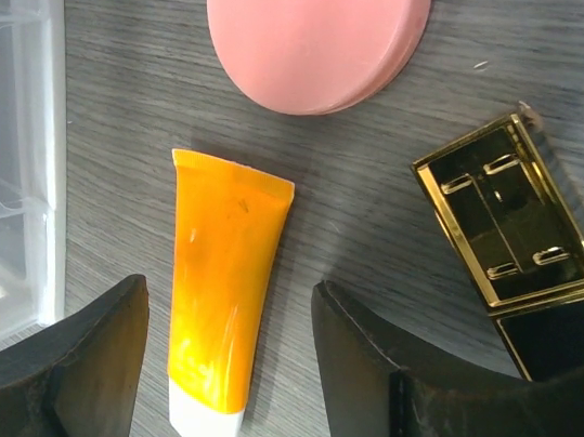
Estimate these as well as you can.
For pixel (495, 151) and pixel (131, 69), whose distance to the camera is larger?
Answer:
Pixel (131, 69).
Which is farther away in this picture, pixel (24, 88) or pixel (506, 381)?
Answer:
Pixel (24, 88).
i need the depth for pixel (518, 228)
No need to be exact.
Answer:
0.10 m.
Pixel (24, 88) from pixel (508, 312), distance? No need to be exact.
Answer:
0.20 m.
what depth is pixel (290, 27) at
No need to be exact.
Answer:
0.11 m.
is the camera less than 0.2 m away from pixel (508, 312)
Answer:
Yes.
